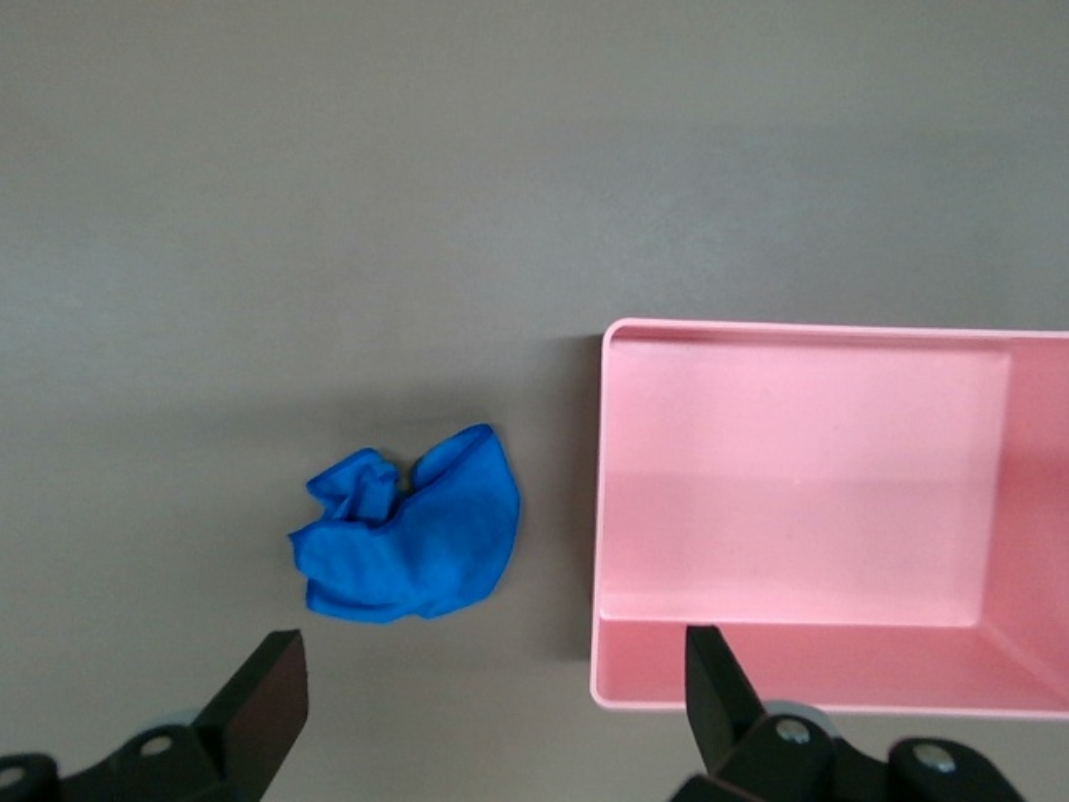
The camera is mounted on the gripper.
Operator: Horizontally in the photo, is the path from the pink opaque bin at (x=844, y=497) to the cloth at (x=388, y=555) to the right or to the left?
Robot: left
Operator: Is the cloth at (x=388, y=555) under 7 inches across?
Robot: yes
